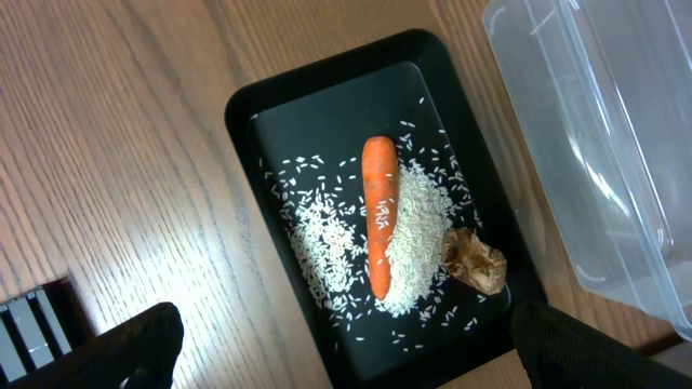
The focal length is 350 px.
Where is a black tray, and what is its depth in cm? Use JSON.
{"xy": [306, 113], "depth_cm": 30.8}
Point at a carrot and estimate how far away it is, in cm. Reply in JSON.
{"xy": [381, 160], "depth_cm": 29.0}
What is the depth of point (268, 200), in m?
0.30
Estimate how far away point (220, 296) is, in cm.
29.4
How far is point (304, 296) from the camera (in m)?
0.30
